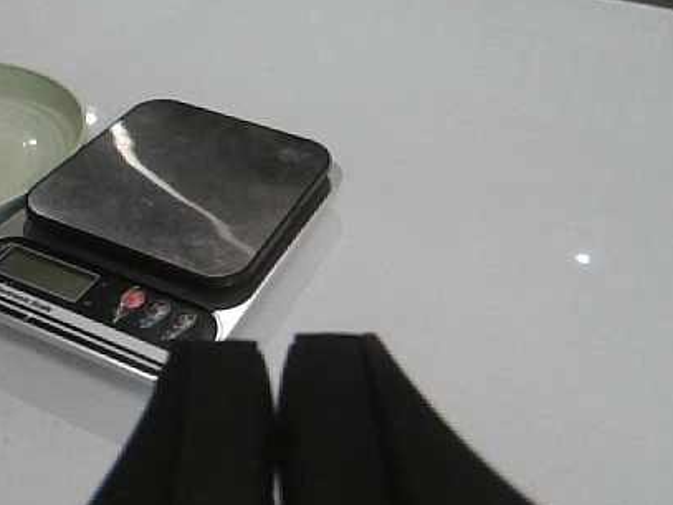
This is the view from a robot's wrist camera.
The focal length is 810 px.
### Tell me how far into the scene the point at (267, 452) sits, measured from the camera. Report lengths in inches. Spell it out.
three inches

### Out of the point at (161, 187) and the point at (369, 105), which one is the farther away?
the point at (369, 105)

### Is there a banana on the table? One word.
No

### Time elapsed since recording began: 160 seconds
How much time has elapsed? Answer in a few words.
160 seconds

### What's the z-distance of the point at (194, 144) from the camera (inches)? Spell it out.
nineteen inches

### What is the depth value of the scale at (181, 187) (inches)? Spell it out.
eighteen inches

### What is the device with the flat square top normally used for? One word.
Weighing

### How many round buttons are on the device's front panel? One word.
Three

